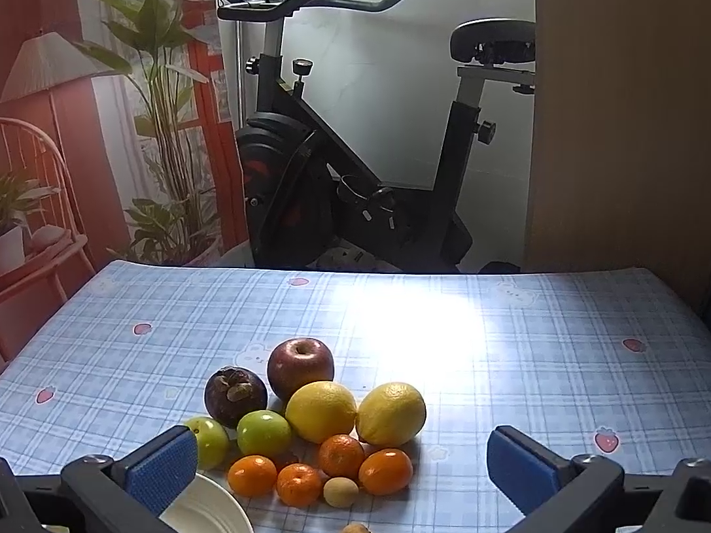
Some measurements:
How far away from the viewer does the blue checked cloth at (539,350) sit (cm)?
50.9
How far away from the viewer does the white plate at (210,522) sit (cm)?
36.1
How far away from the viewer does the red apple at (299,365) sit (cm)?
44.9
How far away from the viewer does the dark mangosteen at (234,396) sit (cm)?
42.4
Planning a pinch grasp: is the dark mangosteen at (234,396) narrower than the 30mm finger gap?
No
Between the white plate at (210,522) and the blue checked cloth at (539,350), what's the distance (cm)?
38.0
